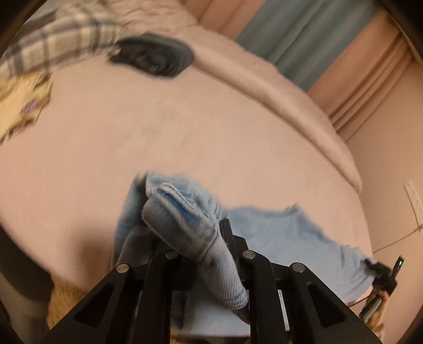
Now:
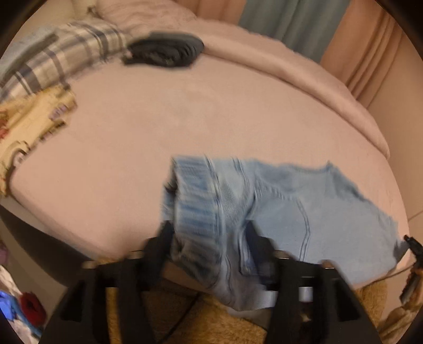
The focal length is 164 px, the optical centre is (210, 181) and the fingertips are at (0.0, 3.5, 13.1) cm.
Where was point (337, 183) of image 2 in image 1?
[301, 225]
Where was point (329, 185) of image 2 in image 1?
[292, 228]
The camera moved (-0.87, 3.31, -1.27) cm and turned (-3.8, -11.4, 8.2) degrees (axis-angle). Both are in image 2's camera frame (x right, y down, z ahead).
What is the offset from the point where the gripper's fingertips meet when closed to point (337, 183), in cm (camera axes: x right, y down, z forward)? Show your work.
In image 1: (301, 225)
Lens distortion: too large to triangulate
Depth by eye ≈ 24.1 cm
Right of the camera ≈ 23.9 cm
Down from the camera ≈ 0.4 cm
Offset = (right, down, depth) - fingertips = (23.9, 0.4, 24.1) - (0.0, 3.5, 13.1) = (23.9, -3.1, 11.0) cm
Would closing now pinch that exact spot? no
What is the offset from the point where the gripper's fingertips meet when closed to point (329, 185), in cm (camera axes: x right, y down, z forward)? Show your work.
In image 1: (292, 228)
Lens distortion: too large to triangulate
Depth by eye ≈ 24.2 cm
Right of the camera ≈ 21.7 cm
Down from the camera ≈ 0.8 cm
Offset = (right, down, depth) - fingertips = (21.7, 0.8, 24.2) - (0.0, 3.5, 13.1) = (21.7, -2.7, 11.1) cm
Would closing now pinch that exact spot? no
